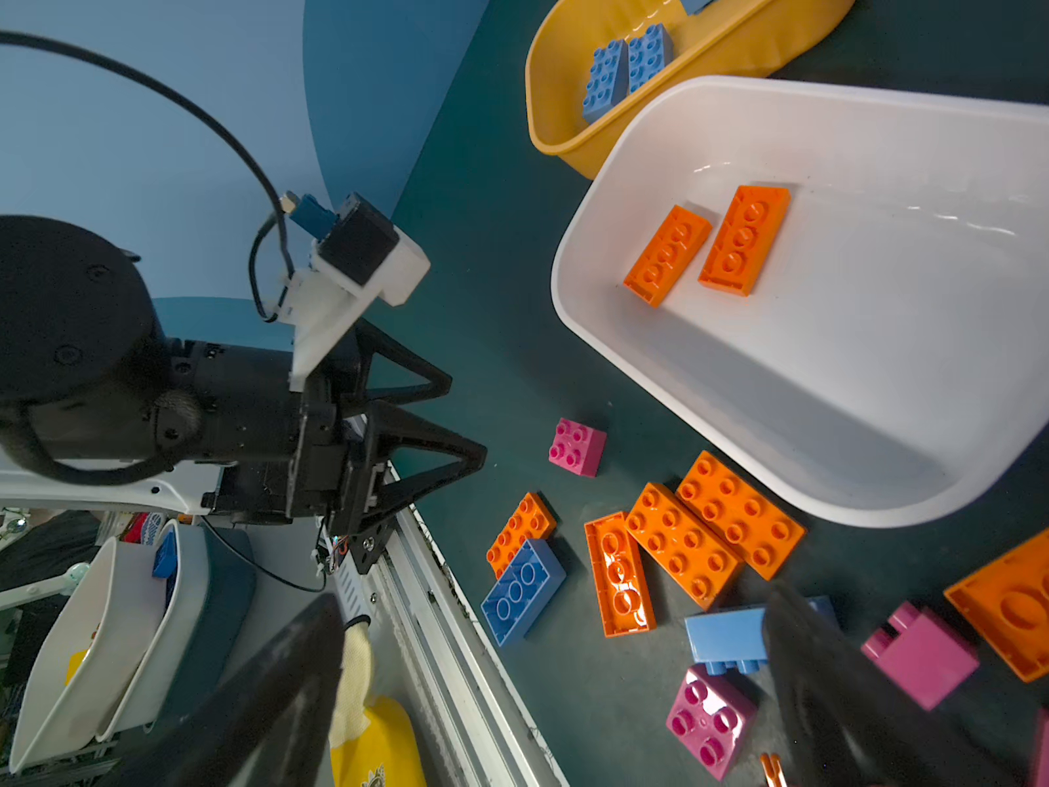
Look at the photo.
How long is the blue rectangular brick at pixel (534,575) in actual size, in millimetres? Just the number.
71
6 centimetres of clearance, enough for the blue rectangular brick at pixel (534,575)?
Yes
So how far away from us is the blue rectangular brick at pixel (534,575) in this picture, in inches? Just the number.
12.1
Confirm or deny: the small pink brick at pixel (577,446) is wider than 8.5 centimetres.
No
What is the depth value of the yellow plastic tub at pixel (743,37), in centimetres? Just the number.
27.5
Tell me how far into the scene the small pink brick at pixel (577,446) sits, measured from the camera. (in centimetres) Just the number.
31.6
